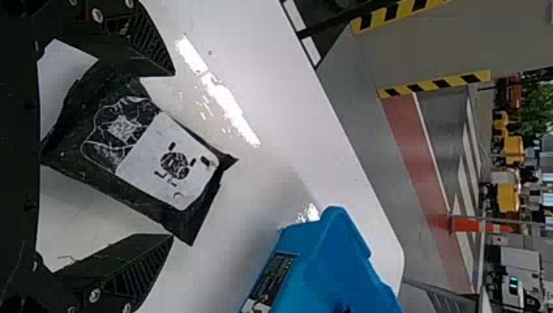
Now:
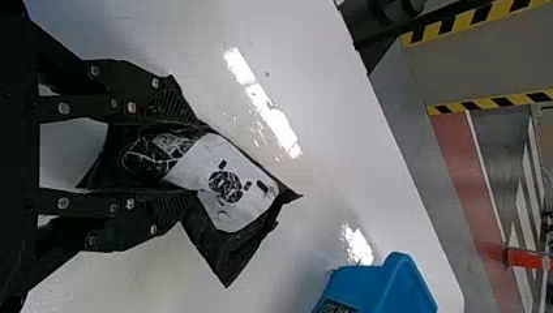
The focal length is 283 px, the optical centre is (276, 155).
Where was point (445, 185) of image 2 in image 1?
[396, 163]
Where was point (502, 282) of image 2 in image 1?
[448, 246]
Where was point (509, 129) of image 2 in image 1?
[451, 110]
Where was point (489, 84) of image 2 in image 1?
[430, 67]
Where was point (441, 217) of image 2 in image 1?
[393, 192]
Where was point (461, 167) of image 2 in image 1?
[409, 146]
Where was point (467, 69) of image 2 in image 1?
[411, 54]
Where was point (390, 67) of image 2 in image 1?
[341, 52]
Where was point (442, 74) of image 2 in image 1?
[390, 59]
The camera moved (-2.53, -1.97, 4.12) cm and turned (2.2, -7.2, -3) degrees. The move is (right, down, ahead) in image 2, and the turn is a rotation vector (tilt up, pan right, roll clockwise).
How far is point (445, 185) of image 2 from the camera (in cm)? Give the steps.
Match in image 1: (396, 163)
Lens distortion: small
Without the rotation = (396, 163) rotated by (-2.2, 7.2, 3) degrees = (440, 182)
Shift in x = 440 - 445 = -5 px, too small to triangulate
Depth ≈ 223.6 cm
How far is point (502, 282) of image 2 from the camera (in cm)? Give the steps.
Match in image 1: (448, 246)
Lens distortion: small
Without the rotation = (448, 246) rotated by (-2.2, 7.2, 3) degrees = (498, 278)
Shift in x = 498 - 502 = -4 px, too small to triangulate
Depth ≈ 307.4 cm
